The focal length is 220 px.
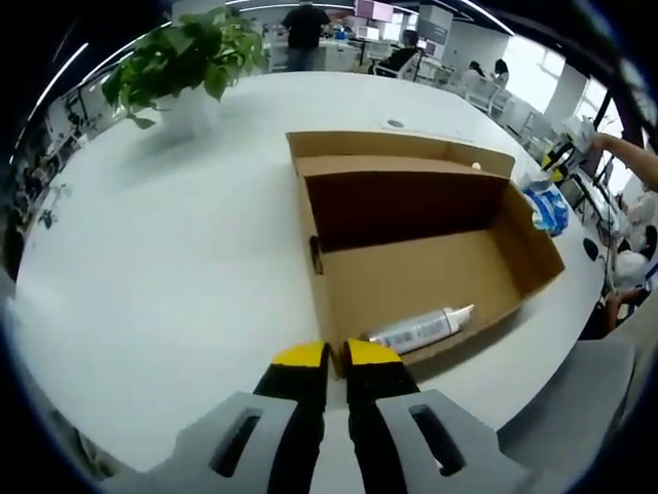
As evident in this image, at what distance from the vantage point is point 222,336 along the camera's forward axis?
175 mm

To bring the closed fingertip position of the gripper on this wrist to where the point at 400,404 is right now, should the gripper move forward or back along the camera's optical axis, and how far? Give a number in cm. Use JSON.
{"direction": "back", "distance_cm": 7.1}

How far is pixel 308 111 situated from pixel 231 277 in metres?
0.425

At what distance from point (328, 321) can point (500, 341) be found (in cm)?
23.3

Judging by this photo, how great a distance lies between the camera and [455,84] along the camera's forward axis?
2.452 metres

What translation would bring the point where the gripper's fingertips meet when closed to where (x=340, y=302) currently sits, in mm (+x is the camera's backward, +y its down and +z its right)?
(-82, 5, 6)

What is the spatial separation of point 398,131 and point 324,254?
0.364 metres

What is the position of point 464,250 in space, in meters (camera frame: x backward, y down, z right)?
(-0.258, 0.008, 0.171)

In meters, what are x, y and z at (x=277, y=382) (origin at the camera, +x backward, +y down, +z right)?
(-0.068, 0.051, -0.023)

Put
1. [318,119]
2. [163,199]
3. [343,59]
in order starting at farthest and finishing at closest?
[343,59] → [318,119] → [163,199]

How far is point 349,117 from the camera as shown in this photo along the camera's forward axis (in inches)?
17.33

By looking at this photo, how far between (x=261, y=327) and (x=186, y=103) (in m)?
0.441

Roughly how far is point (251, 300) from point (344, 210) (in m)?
0.129

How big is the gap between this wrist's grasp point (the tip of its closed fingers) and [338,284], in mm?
92

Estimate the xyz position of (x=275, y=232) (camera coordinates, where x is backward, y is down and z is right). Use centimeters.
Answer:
(-24.7, -1.5, -7.3)

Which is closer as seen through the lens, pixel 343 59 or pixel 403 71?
pixel 403 71

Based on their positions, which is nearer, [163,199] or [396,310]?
[396,310]

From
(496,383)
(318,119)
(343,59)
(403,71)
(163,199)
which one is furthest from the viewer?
(343,59)

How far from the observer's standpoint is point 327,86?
23.00 inches

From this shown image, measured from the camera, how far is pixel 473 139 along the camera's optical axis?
497mm

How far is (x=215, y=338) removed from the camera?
0.567 ft

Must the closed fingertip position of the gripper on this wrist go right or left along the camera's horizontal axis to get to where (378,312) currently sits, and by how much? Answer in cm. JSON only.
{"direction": "right", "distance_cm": 4.3}

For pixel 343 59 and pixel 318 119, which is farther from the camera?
pixel 343 59

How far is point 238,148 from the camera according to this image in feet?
1.112

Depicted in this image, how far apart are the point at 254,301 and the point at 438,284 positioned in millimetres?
199

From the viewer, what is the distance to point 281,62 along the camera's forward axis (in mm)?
1981

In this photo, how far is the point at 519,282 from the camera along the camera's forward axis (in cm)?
22.9
